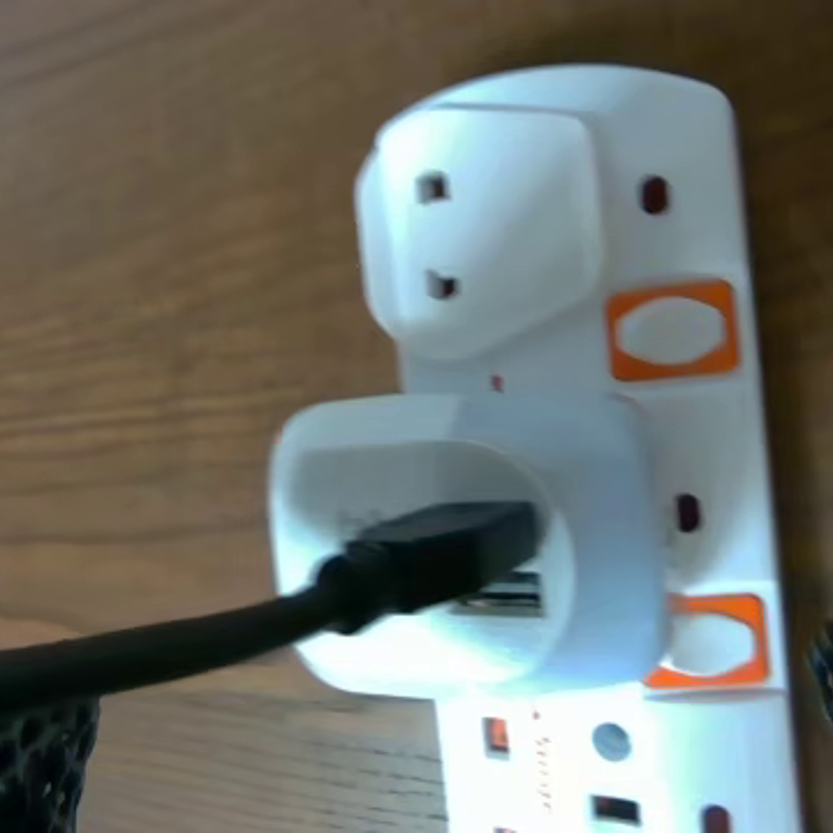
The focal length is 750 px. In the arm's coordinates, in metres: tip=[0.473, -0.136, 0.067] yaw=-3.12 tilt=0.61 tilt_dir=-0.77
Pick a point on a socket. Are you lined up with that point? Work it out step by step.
Socket: at (709, 466)
Where the gripper would land if lowered vertically: (473, 650)
Gap right in the picture ≈ 0.029 m
Gap up in the picture ≈ 0.025 m
Picture right, in the arm's axes = (cos(yaw), sin(yaw)) = (cos(-3.12), sin(-3.12)) = (-1.000, -0.022)
Picture up, in the arm's axes = (-sin(yaw), cos(yaw)) = (0.022, -1.000)
Move = gap right * picture right + gap up * picture up = 0.029 * (-1.000, -0.022) + 0.025 * (0.022, -1.000) = (-0.028, -0.026) m
New position = tip + move = (0.473, -0.136) + (-0.028, -0.026) = (0.445, -0.162) m
Distance to move = sqrt((-0.028)^2 + (-0.026)^2) = 0.038 m
Lined up (within 0.02 m)? 0.038 >= 0.02, so no
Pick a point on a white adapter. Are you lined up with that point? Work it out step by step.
White adapter: at (607, 556)
Where the gripper would land if lowered vertically: (473, 650)
Gap right in the picture ≈ 0.019 m
Gap up in the picture ≈ 0.015 m
Picture right, in the arm's axes = (cos(yaw), sin(yaw)) = (cos(-3.12), sin(-3.12)) = (-1.000, -0.022)
Picture up, in the arm's axes = (-sin(yaw), cos(yaw)) = (0.022, -1.000)
Move = gap right * picture right + gap up * picture up = 0.019 * (-1.000, -0.022) + 0.015 * (0.022, -1.000) = (-0.019, -0.015) m
New position = tip + move = (0.473, -0.136) + (-0.019, -0.015) = (0.454, -0.151) m
Distance to move = sqrt((-0.019)^2 + (-0.015)^2) = 0.024 m
Lined up (within 0.02 m)? 0.024 >= 0.02, so no
